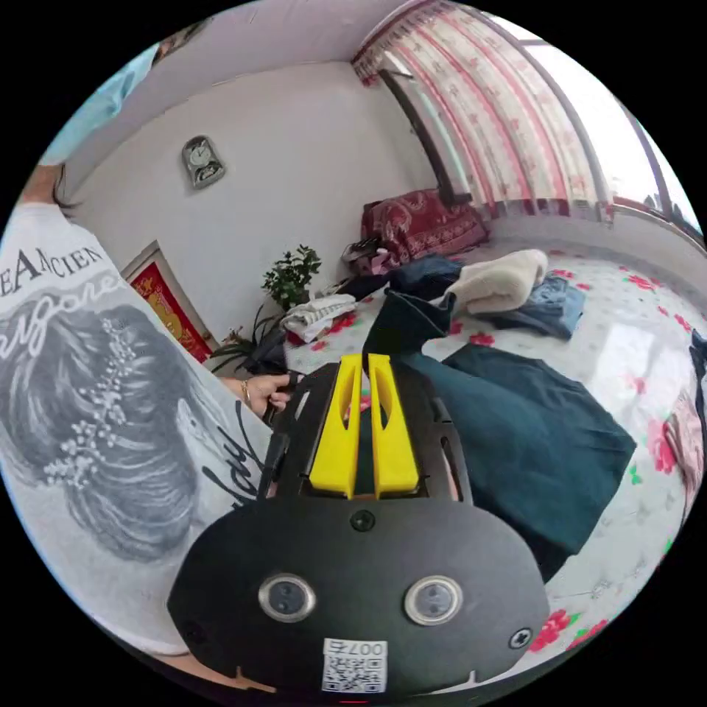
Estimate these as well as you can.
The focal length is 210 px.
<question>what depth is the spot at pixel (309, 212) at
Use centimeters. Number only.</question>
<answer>166</answer>
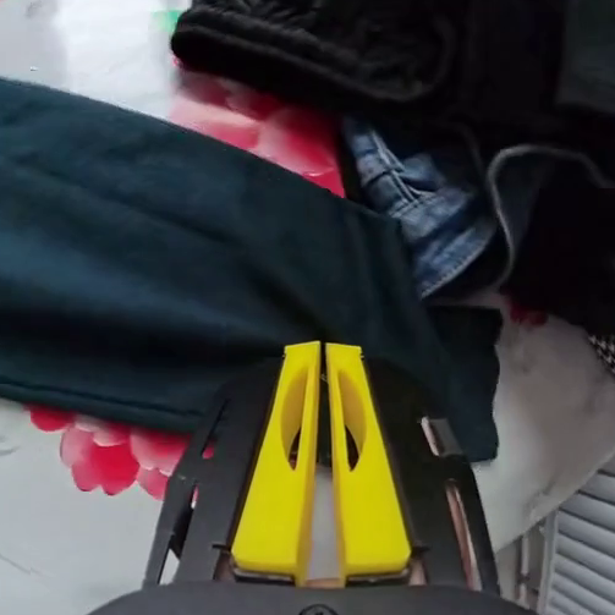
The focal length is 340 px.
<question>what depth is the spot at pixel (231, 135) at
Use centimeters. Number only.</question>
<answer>26</answer>
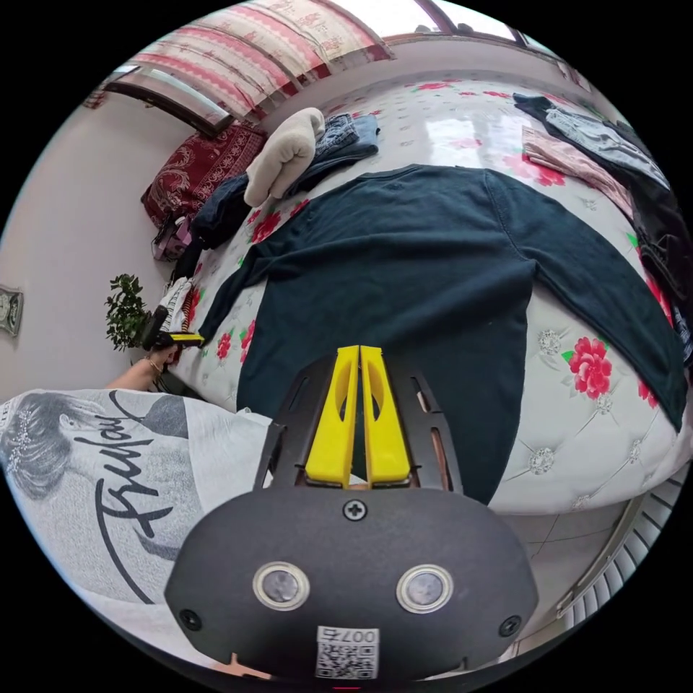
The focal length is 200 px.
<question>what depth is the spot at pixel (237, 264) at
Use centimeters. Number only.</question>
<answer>70</answer>
